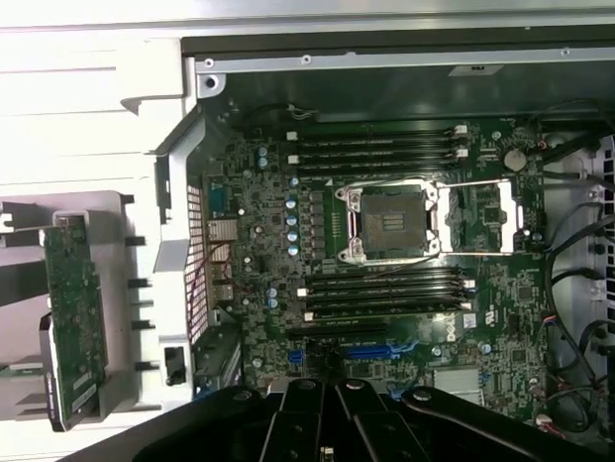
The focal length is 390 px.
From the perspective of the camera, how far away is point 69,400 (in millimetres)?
292

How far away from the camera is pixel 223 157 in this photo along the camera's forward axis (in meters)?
0.345

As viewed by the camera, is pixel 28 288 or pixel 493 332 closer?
pixel 28 288

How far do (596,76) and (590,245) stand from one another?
19.3 cm

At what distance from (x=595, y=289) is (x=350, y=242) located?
24.7cm

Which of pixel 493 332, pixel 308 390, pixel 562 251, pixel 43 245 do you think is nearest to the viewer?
pixel 308 390

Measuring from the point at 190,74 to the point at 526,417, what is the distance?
404mm

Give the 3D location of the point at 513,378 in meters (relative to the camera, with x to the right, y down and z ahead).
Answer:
(0.193, 0.138, 0.361)

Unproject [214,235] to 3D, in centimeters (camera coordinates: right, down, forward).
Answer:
(-7.6, 0.4, 31.9)

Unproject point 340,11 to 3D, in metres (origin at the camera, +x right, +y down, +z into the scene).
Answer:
(0.030, -0.204, 0.364)

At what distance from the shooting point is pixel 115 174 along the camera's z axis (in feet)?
1.193

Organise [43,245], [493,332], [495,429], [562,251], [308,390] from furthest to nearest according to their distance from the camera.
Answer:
[493,332] → [562,251] → [43,245] → [308,390] → [495,429]

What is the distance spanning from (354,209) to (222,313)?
0.147 m

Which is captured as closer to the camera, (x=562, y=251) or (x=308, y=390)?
(x=308, y=390)

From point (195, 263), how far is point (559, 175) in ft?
1.117

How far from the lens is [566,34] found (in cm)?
20.3

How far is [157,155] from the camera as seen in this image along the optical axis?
21.0 cm

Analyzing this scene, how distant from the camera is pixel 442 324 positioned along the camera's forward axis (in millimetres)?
357

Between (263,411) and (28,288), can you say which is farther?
(28,288)

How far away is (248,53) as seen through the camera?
0.653 ft

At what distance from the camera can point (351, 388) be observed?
0.359ft

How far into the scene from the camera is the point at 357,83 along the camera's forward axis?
0.240 meters

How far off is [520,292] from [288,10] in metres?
0.338
